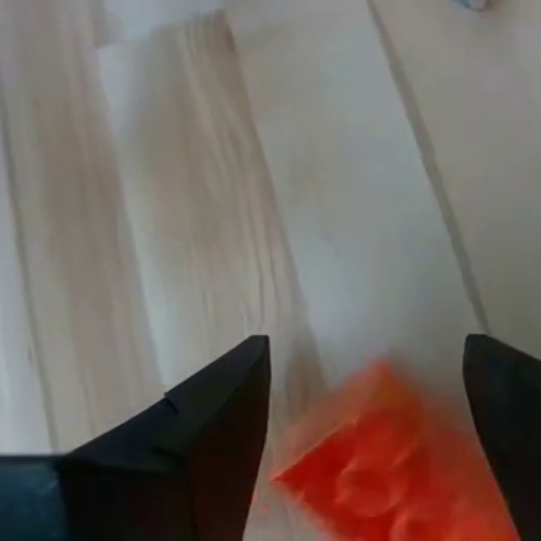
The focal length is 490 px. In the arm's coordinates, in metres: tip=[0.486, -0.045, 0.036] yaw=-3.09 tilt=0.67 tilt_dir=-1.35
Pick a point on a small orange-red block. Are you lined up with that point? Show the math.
Small orange-red block: at (385, 466)
Where the gripper would land if lowered straight down: (370, 370)
Gap right in the image ≈ 0.003 m
Gap up in the image ≈ -0.024 m
Image right, in the arm's axes = (cos(yaw), sin(yaw)) = (cos(-3.09), sin(-3.09)) = (-0.999, -0.052)
Image up, in the arm's axes = (-sin(yaw), cos(yaw)) = (0.052, -0.999)
Move = gap right × image right + gap up × image up = 0.003 × (-0.999, -0.052) + (-0.024) × (0.052, -0.999) = (-0.004, 0.024) m
New position = tip + move = (0.486, -0.045) + (-0.004, 0.024) = (0.482, -0.021) m
Length of the move = √((-0.004)² + 0.024²) = 0.024 m
Lined up (within 0.02 m)? 0.024 ≥ 0.02, so no
